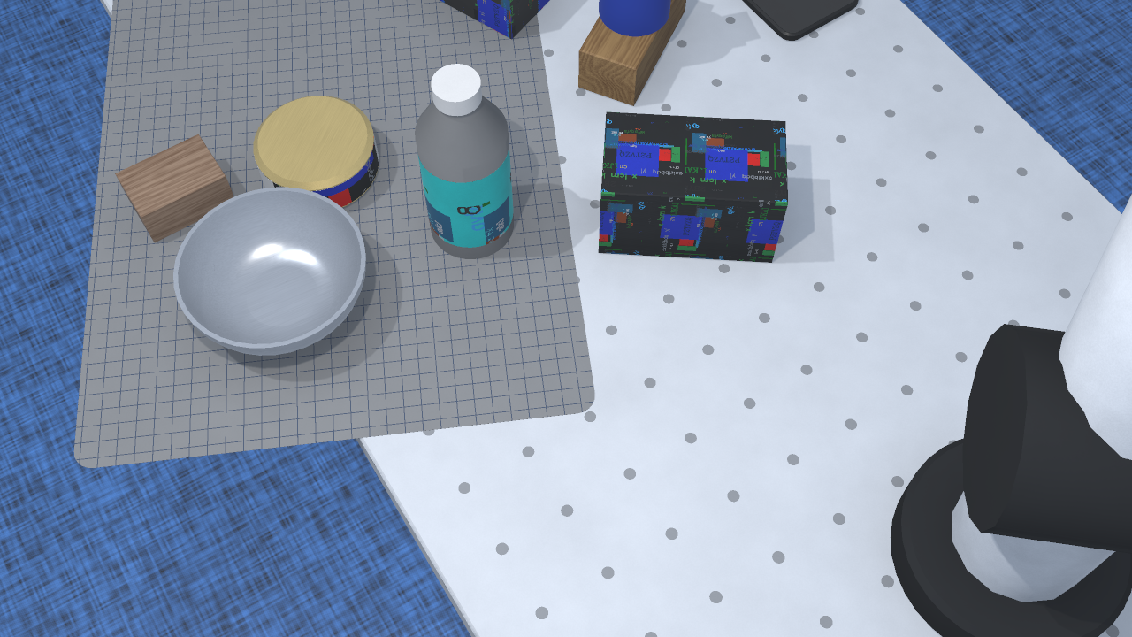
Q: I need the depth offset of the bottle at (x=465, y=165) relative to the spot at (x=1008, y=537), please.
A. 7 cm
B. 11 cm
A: B
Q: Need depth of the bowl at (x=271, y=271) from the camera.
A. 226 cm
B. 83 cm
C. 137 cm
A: B
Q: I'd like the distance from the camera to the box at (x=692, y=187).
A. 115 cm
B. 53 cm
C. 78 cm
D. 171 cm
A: C
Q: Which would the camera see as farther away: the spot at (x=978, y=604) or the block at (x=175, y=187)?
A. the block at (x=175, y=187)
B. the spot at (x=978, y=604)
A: A
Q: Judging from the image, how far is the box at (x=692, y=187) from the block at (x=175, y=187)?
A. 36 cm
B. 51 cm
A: A
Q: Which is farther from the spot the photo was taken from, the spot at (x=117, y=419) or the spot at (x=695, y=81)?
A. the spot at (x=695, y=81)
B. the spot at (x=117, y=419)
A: A
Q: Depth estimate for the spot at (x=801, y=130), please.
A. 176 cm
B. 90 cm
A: B
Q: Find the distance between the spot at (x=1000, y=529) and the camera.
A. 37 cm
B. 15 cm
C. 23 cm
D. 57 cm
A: D
